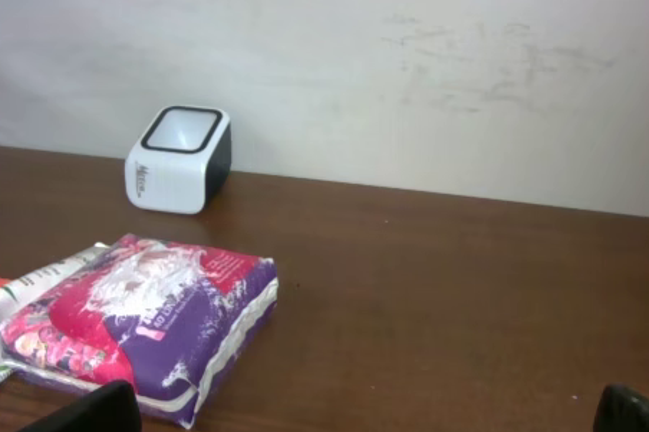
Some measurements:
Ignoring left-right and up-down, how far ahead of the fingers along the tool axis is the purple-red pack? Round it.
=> Moving straight along its axis, the tool tip reaches the level of the purple-red pack after 16 centimetres.
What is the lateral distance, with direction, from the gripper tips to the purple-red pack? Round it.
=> The arm's lateral step to align the jaws with the purple-red pack is 13 centimetres left.
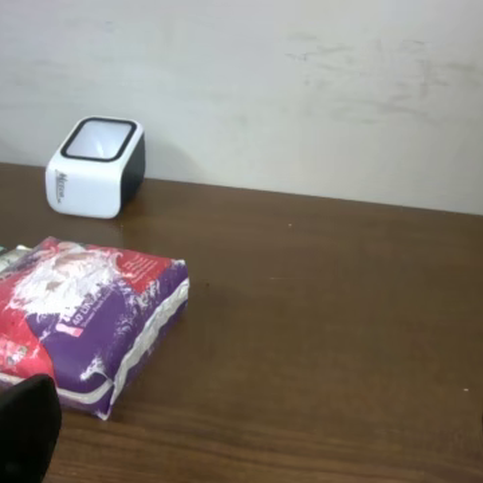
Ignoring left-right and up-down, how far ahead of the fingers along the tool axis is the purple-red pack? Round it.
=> Moving straight along its axis, the tool tip reaches the level of the purple-red pack after 16 centimetres.
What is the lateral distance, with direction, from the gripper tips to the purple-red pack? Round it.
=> The arm's lateral step to align the jaws with the purple-red pack is 13 centimetres left.
